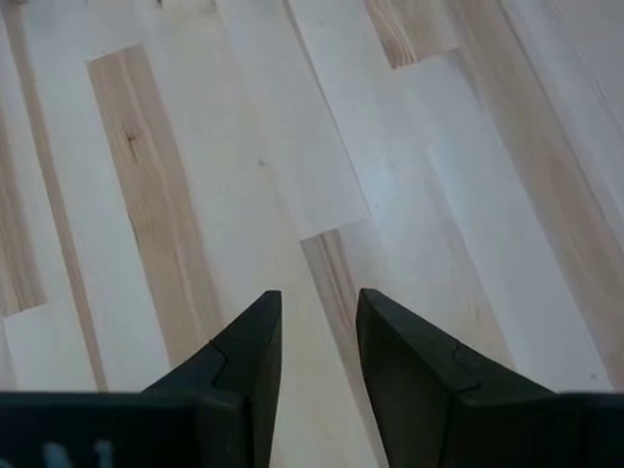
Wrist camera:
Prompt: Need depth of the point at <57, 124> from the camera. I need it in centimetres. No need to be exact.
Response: 25 centimetres.

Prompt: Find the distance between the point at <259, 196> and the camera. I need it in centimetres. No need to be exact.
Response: 24 centimetres.

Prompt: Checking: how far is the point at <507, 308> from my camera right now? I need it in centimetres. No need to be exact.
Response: 23 centimetres.

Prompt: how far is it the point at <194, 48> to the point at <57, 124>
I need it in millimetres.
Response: 96 millimetres.

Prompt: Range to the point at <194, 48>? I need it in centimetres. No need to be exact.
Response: 26 centimetres.

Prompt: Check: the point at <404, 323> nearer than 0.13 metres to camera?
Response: Yep.

